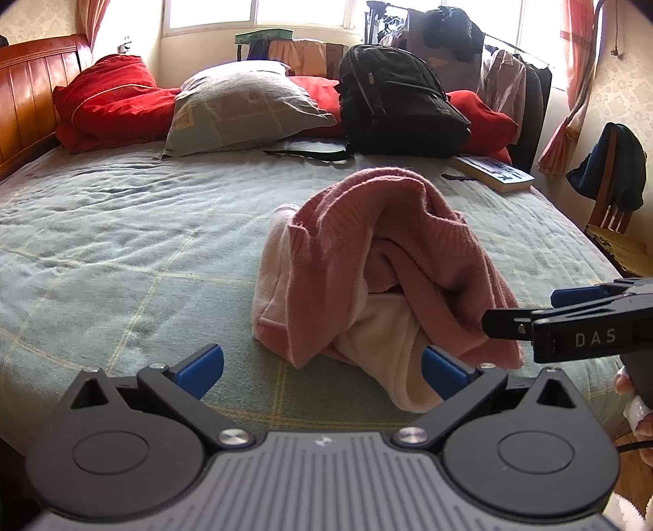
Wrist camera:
Tell me the distance from the viewpoint to point column 460, row 398. I need it in mm.
Answer: It's roughly 74 millimeters from the lens.
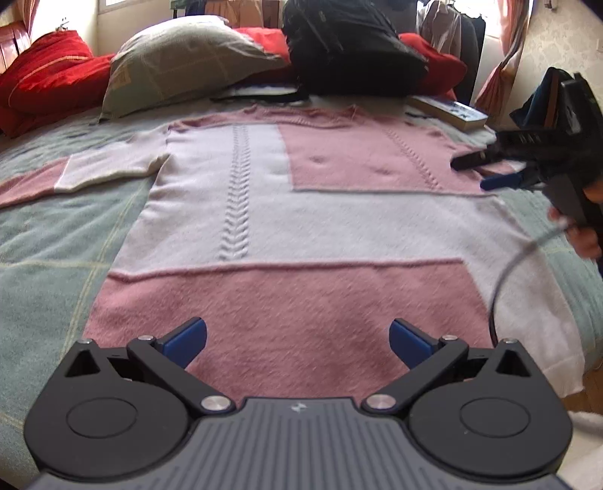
Tell me the distance from the viewpoint to point column 315, row 163. I need it in mm.
Answer: It's roughly 313 millimeters from the lens.
